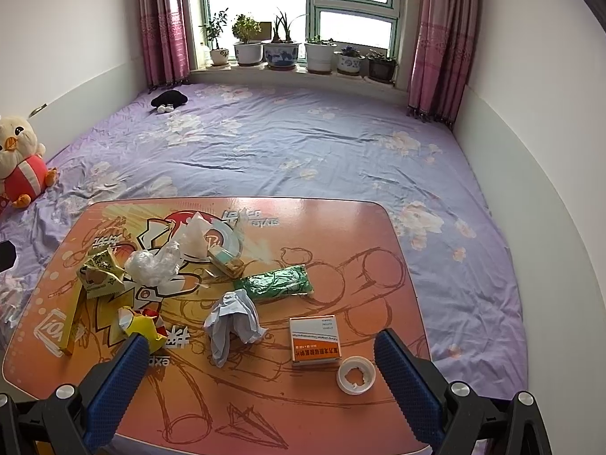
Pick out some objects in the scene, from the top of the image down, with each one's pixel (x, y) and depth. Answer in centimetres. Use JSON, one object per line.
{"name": "potted plant", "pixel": [213, 29], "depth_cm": 135.9}
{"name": "potted plant", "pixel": [248, 52], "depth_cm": 142.4}
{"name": "potted plant", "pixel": [319, 53], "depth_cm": 129.4}
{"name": "potted plant", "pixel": [279, 54], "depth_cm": 134.1}
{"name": "potted plant", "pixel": [349, 60], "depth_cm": 127.5}
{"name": "potted plant", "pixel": [382, 68], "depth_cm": 123.7}
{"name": "black plush toy", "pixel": [170, 99], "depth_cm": 139.2}
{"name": "clear crumpled plastic bag", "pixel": [147, 268], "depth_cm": 31.2}
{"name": "yellow crumpled wrapper", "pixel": [100, 274], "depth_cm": 30.2}
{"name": "green plastic packet", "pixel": [294, 280], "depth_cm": 32.1}
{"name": "small cardboard box", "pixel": [77, 297], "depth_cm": 30.1}
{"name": "crumpled gray paper", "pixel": [235, 312], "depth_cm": 24.3}
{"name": "yellow crumpled wrapper", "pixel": [129, 321], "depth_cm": 26.3}
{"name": "orange and white box", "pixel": [314, 340], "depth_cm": 26.2}
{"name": "white tape roll", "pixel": [368, 369], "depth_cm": 25.0}

